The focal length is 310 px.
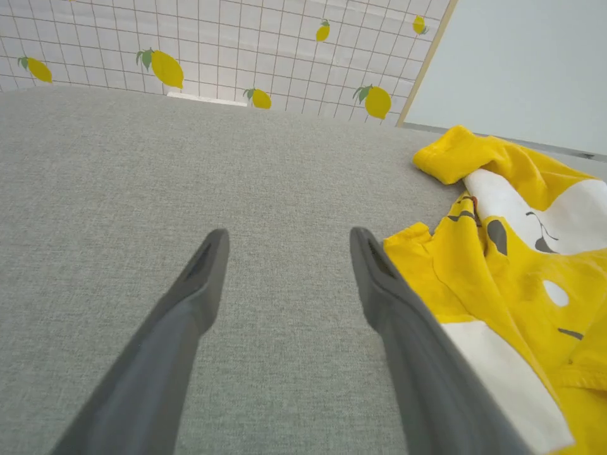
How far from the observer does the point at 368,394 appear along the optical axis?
17.1 centimetres

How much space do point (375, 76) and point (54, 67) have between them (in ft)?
2.82

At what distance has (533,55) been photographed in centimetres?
101.8

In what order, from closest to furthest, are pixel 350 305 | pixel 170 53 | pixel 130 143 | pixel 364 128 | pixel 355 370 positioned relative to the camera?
pixel 355 370 → pixel 350 305 → pixel 130 143 → pixel 364 128 → pixel 170 53

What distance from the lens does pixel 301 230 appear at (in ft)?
0.78

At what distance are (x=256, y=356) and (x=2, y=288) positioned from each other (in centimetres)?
15.4

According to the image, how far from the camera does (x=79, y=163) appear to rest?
0.808 feet

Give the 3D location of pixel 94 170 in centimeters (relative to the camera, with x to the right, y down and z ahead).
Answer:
(-17.6, -4.8, 24.4)

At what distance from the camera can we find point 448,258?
0.22m

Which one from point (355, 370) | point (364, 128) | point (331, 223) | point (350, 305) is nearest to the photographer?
point (355, 370)

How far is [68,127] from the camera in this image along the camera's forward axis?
0.920 ft

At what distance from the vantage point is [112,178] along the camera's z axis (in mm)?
240

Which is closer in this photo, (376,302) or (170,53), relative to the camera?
(376,302)

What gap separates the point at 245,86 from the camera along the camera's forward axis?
827mm

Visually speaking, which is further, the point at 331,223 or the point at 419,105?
the point at 419,105

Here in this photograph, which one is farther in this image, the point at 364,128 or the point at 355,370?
the point at 364,128

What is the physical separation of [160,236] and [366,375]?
15.8cm

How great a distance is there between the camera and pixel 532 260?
9.77 inches

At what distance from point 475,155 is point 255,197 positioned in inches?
8.52

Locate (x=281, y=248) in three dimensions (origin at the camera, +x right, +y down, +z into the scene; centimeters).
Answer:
(-1.6, 1.4, 22.4)

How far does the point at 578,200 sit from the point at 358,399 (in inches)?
10.92

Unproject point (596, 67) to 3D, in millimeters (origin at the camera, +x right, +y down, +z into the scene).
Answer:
(1003, -546, 1067)

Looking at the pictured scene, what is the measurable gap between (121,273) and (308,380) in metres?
0.13
